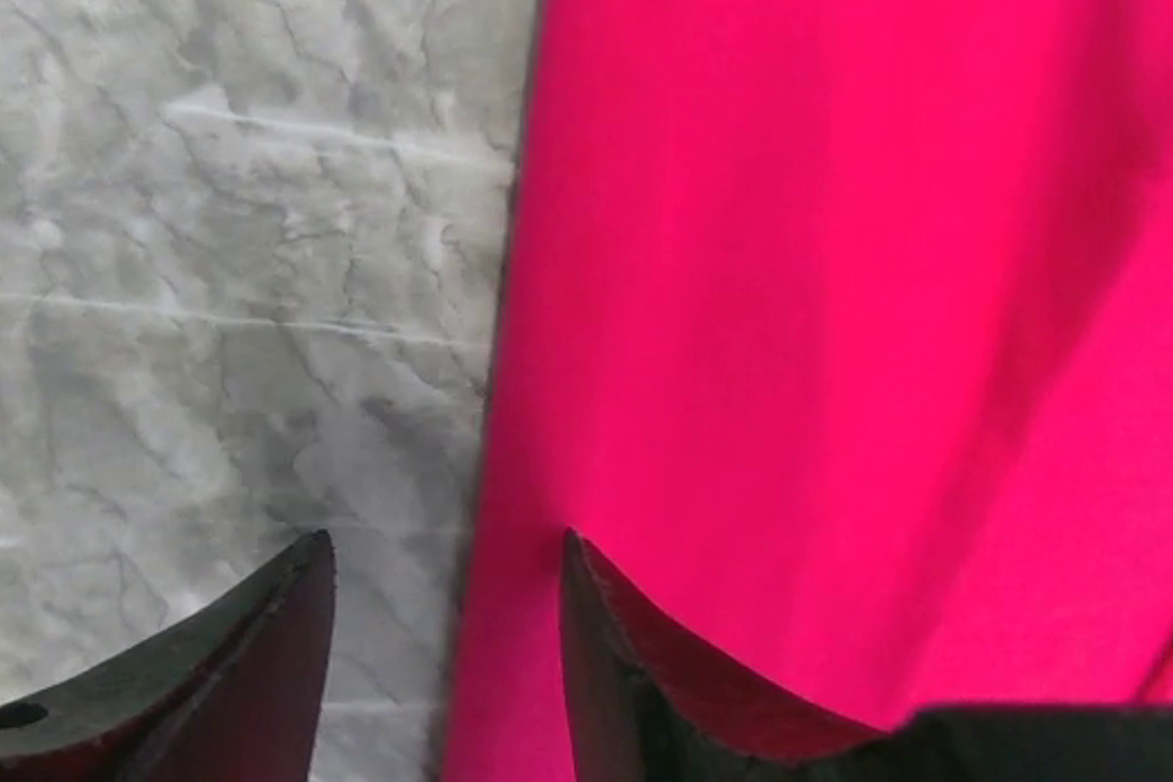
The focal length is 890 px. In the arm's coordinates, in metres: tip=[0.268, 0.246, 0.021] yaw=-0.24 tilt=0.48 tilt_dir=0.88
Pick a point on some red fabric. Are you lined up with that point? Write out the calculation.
Red fabric: pixel (841, 346)
Going straight down, the gripper lands at: (433, 527)
Gap right in the image ≈ 0.071 m
Gap up in the image ≈ 0.030 m
Image right, in the arm's axes = (cos(yaw), sin(yaw)) = (cos(-0.24), sin(-0.24)) = (0.971, -0.238)
Image up, in the arm's axes = (-sin(yaw), cos(yaw)) = (0.238, 0.971)
Move = gap right × image right + gap up × image up = 0.071 × (0.971, -0.238) + 0.030 × (0.238, 0.971) = (0.076, 0.012) m
Target = tip + move = (0.268, 0.246) + (0.076, 0.012) = (0.344, 0.258) m
Length of the move = √(0.076² + 0.012²) = 0.077 m
Lined up (within 0.02 m)? 0.077 ≥ 0.02, so no
